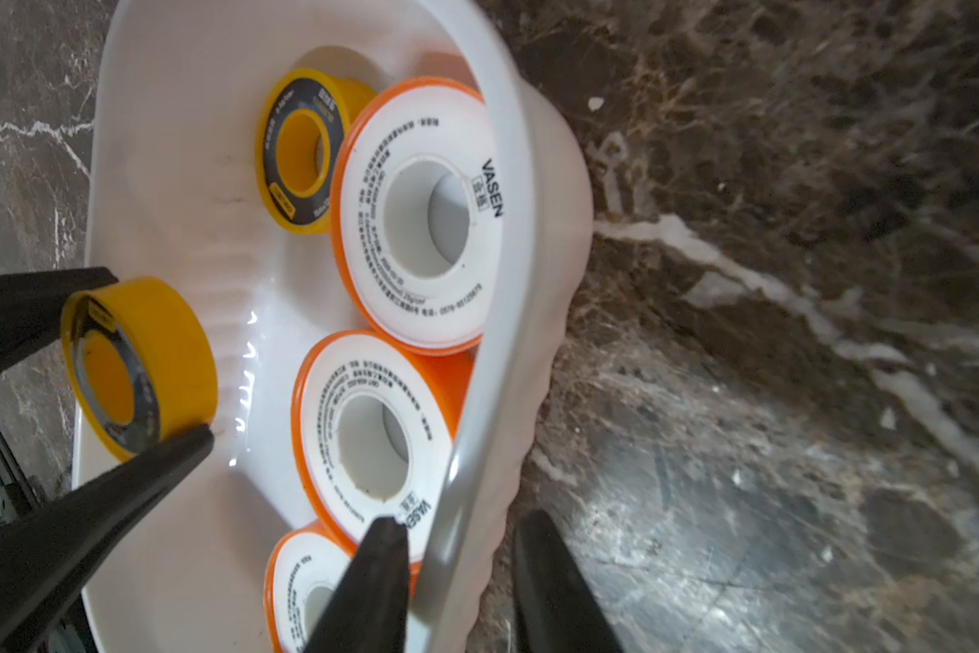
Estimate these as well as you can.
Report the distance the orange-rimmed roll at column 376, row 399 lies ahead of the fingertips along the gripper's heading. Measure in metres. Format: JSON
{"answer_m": 0.063}
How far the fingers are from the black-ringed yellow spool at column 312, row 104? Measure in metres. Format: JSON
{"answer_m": 0.134}
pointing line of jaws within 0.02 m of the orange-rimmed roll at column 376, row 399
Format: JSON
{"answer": false}
